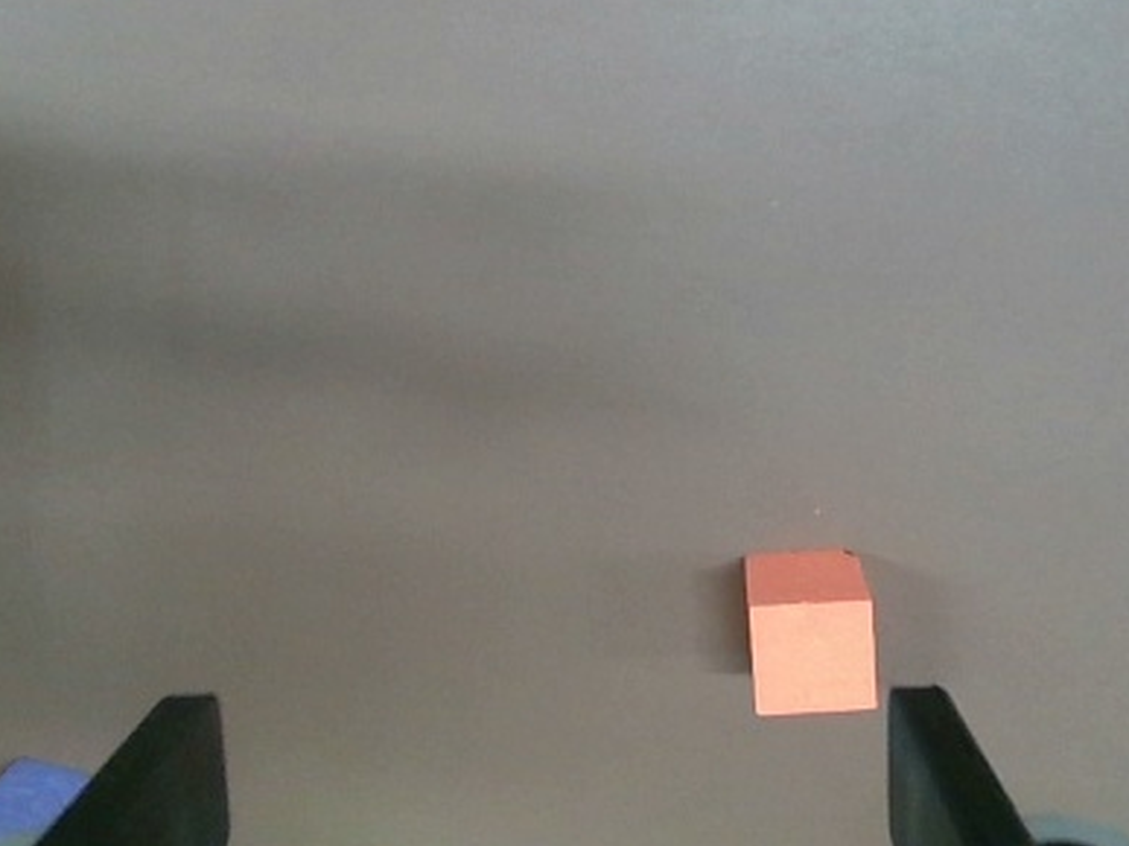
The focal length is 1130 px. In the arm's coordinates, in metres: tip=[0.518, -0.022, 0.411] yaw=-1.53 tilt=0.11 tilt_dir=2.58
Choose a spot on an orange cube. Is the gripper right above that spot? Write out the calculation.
Orange cube: at (812, 602)
Where the gripper would land: (654, 244)
Error right in the picture ≈ 0.077 m
Error up in the picture ≈ -0.169 m
Picture right, in the arm's axes = (cos(yaw), sin(yaw)) = (cos(-1.53), sin(-1.53)) = (0.041, -0.999)
Picture up, in the arm's axes = (-sin(yaw), cos(yaw)) = (0.999, 0.041)
Move = error right * picture right + error up * picture up = 0.077 * (0.041, -0.999) + (-0.169) * (0.999, 0.041) = (-0.166, -0.084) m
New position = tip + move = (0.518, -0.022) + (-0.166, -0.084) = (0.352, -0.106) m
Distance to move = sqrt((-0.166)^2 + (-0.084)^2) = 0.186 m
Lined up (within 0.02 m)? 0.186 >= 0.02, so no
